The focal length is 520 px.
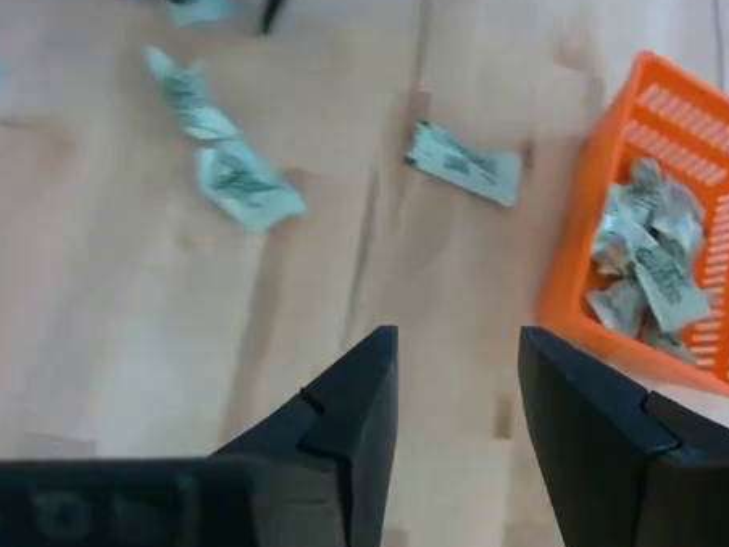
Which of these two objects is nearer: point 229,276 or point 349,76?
point 229,276

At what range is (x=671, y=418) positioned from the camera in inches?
2.50

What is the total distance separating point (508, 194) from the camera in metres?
0.269

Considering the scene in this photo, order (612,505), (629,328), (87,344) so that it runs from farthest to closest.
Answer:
(629,328), (87,344), (612,505)

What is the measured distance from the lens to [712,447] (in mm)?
56

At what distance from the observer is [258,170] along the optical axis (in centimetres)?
25.1

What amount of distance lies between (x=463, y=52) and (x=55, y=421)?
26.7cm

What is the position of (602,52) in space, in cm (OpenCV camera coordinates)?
(15.1, -14.1, 31.6)

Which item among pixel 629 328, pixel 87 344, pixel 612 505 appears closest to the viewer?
pixel 612 505

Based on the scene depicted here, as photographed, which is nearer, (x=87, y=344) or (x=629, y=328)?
(x=87, y=344)

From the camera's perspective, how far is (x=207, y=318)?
23.7 cm

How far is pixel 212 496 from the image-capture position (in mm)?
37

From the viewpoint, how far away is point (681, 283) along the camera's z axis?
255 millimetres

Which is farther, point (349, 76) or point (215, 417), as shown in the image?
point (349, 76)

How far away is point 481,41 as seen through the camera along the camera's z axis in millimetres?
300

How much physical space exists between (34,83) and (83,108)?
2.3cm

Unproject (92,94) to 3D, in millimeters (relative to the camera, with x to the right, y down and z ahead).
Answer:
(-123, -82, 252)

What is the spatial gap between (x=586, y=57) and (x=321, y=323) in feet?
0.765

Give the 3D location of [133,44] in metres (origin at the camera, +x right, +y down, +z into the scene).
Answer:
(-0.109, -0.109, 0.261)

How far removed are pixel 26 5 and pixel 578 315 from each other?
283 mm

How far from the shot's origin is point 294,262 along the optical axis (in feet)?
0.818

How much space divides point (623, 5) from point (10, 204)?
36.5 centimetres

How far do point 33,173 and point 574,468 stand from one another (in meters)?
0.247
